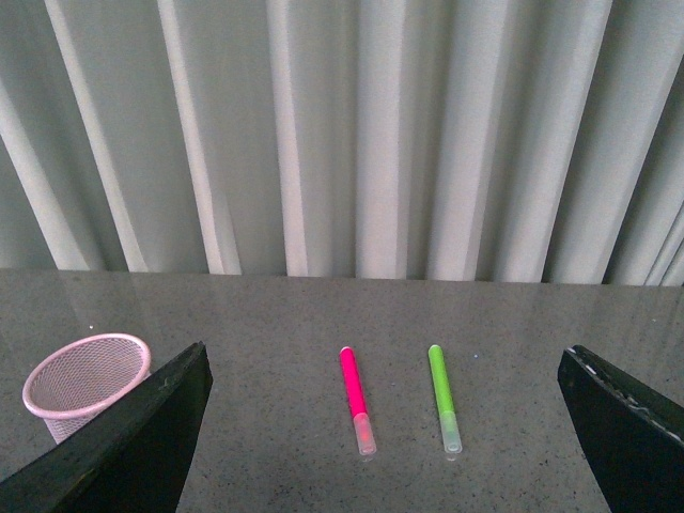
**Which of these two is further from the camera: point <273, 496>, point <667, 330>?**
point <667, 330>

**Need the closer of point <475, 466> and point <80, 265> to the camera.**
point <475, 466>

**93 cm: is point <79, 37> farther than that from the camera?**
nope

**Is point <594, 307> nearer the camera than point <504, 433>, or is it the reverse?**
point <504, 433>

